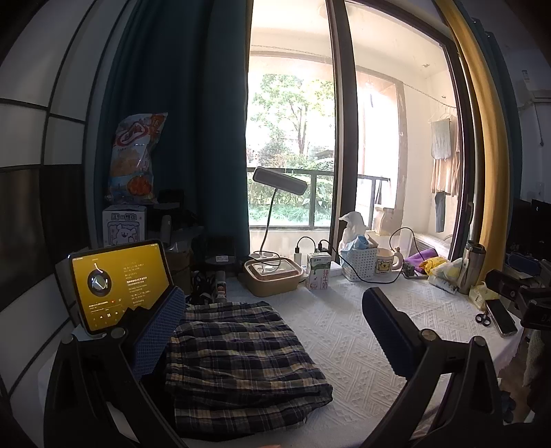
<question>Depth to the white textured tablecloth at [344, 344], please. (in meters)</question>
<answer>0.36 m</answer>
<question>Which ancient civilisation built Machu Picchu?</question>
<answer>Machu Picchu was built by the Inca in the fifteenth century.</answer>
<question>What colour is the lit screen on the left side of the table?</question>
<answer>Yellow</answer>
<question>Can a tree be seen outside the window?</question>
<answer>Yes, there is one outside.</answer>
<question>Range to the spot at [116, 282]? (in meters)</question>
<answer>0.34 m</answer>
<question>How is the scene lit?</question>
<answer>Bright daylight comes through the window, leaving the sides of the room much darker.</answer>
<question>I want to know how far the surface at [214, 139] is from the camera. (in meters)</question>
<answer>0.51 m</answer>
